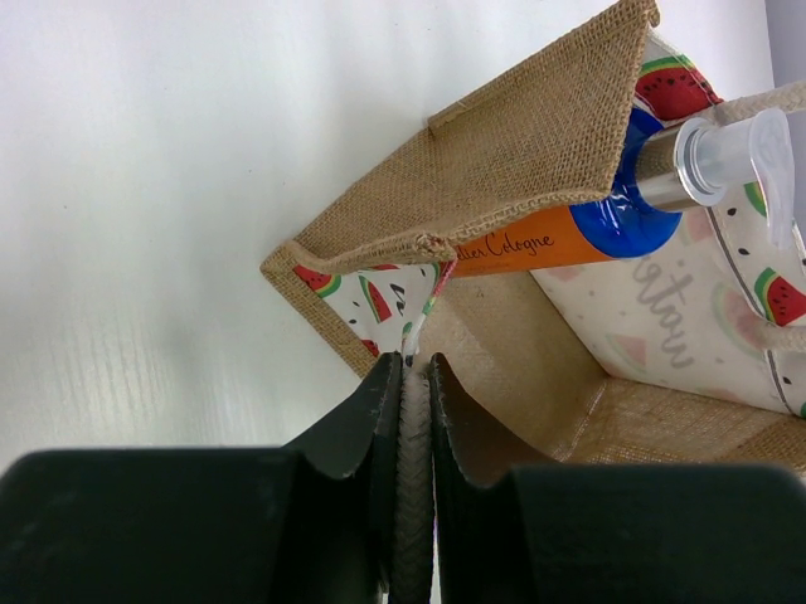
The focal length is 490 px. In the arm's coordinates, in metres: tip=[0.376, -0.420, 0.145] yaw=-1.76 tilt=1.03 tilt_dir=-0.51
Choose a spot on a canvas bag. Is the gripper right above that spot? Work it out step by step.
Canvas bag: at (524, 145)
Going straight down, the gripper lands at: (305, 355)
Gap right in the picture ≈ 0.050 m
Gap up in the picture ≈ 0.081 m
Picture right, in the arm's axes = (cos(yaw), sin(yaw)) = (cos(-1.76), sin(-1.76)) = (-0.188, -0.982)
Picture up, in the arm's axes = (-sin(yaw), cos(yaw)) = (0.982, -0.188)
Move = gap right × picture right + gap up × picture up = 0.050 × (-0.188, -0.982) + 0.081 × (0.982, -0.188) = (0.070, -0.064) m
New position = tip + move = (0.376, -0.420) + (0.070, -0.064) = (0.446, -0.484) m
Length of the move = √(0.070² + (-0.064)²) = 0.095 m
Lined up (within 0.02 m)? 0.095 ≥ 0.02, so no
